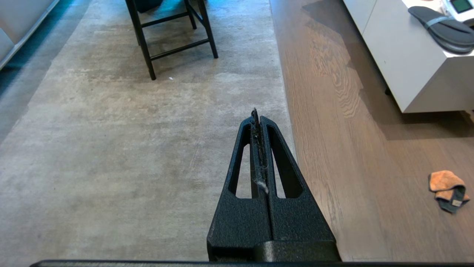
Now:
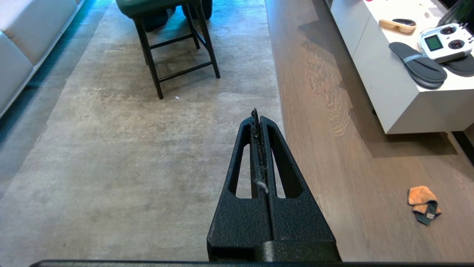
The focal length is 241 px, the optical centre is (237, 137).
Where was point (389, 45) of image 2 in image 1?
[408, 9]
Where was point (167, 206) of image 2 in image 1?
[157, 193]
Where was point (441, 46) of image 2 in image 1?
[470, 7]
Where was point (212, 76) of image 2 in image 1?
[209, 57]
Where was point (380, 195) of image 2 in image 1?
[398, 180]
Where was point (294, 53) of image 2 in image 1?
[297, 33]
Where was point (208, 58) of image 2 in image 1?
[205, 37]
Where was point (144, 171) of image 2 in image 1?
[133, 155]
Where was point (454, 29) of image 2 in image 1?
out of view
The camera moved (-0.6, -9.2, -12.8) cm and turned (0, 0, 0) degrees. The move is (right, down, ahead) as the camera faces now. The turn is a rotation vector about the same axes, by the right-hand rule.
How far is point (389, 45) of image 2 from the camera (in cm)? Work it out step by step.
In image 1: (408, 9)
Lens distortion: small
Corrected for the turn = (408, 9) rotated by (0, 0, 0) degrees = (408, 9)
Shift in y = 9 - 45 = -36 px
Pixels from centre = 9 - 137 = -128 px
Depth = (focal length * move down - pixels from centre * move ahead) / shift = (241 * (-9.2) - (-128) * (-12.8)) / (-36) = (-2217.2 - 1638.4) / (-36) = -3855.6 / (-36) = 107.1 cm
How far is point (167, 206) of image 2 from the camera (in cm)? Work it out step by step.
In image 1: (157, 193)
Lens distortion: small
Corrected for the turn = (157, 193) rotated by (0, 0, 0) degrees = (157, 193)
Shift in y = 193 - 206 = -13 px
Pixels from centre = 193 - 137 = 56 px
Depth = (focal length * move down - pixels from centre * move ahead) / shift = (241 * (-9.2) - 56 * (-12.8)) / (-13) = (-2217.2 - (-716.8)) / (-13) = -1500.4 / (-13) = 115.4 cm
